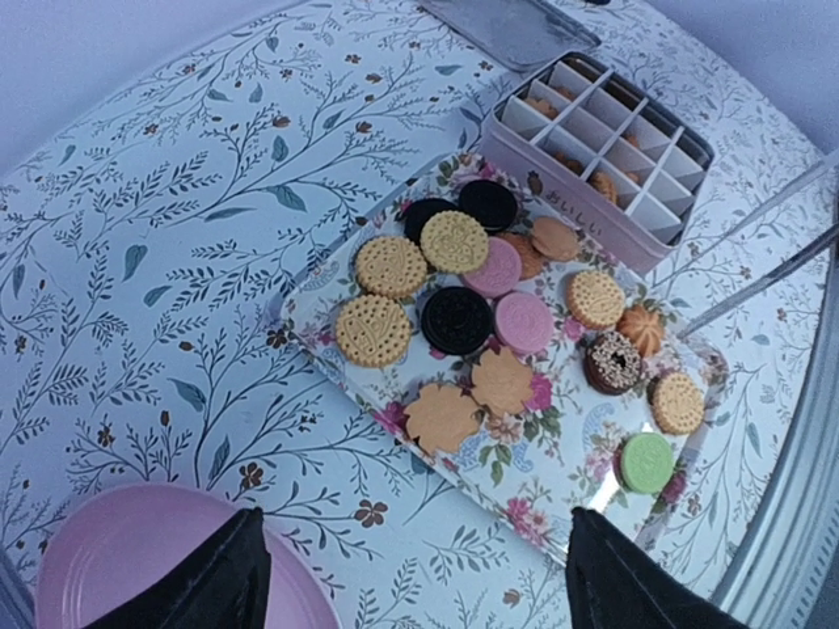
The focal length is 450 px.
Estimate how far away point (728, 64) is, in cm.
57.7
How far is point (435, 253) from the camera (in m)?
0.298
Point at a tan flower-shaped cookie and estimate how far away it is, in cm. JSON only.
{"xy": [441, 418], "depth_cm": 26.0}
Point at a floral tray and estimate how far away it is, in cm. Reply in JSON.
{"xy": [531, 465], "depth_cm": 26.8}
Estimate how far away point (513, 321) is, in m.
0.298
